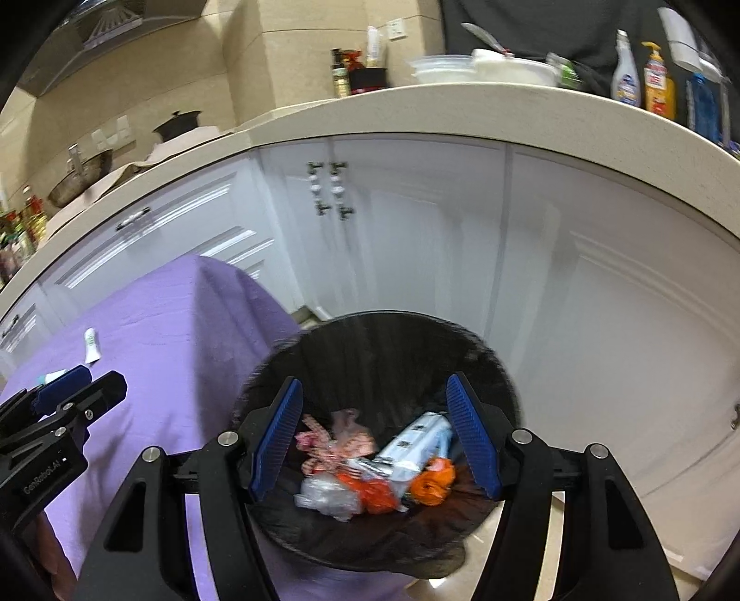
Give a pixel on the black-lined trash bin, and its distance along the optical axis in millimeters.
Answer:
(384,338), 343 millimeters

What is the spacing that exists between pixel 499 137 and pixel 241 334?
1.380 feet

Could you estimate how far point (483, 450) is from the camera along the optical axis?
0.073 m

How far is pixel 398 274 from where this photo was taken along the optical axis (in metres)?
0.532

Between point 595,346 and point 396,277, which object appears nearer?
point 595,346

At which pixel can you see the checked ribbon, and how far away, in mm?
(324, 439), 340 mm

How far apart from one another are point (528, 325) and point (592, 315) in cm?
10.0

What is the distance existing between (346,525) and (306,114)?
62.5 centimetres

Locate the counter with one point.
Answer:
(463, 116)

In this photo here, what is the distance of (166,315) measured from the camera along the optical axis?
0.884 feet

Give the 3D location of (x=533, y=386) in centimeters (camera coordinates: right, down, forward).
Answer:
(25.1, 11.9, 38.7)

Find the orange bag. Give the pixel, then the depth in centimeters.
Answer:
(433, 481), 28.2 centimeters

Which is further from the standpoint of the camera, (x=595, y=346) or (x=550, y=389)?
(x=550, y=389)

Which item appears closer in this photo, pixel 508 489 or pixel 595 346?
pixel 508 489

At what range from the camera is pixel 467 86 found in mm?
204

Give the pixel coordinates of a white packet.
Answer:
(416, 439)

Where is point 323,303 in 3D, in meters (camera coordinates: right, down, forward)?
(-0.169, -0.025, 0.936)

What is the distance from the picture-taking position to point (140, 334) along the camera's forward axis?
24.7 centimetres

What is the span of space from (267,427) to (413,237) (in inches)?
16.06

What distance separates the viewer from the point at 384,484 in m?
0.291

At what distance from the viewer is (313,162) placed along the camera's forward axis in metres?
0.499

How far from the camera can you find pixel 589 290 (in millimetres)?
249
